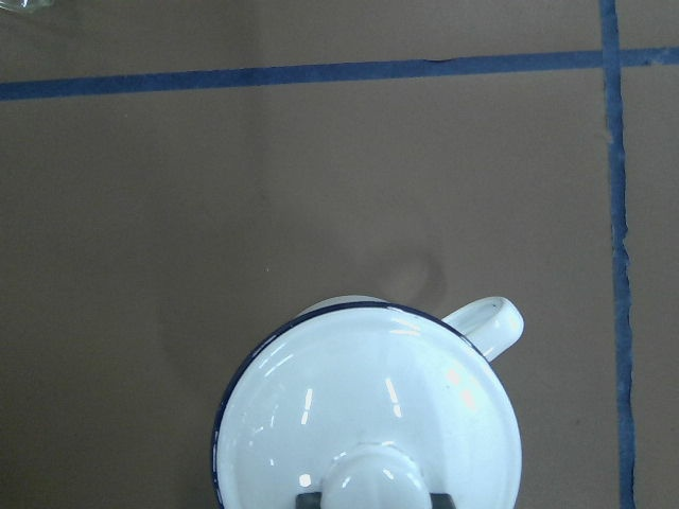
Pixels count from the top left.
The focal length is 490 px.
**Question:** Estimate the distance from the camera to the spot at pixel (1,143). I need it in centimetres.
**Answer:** 27.2 cm.

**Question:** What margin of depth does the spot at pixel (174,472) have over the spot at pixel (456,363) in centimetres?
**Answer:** 10.8 cm.

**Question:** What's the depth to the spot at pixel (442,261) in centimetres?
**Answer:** 27.6 cm.

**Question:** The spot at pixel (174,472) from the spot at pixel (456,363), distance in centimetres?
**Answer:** 19.1 cm.

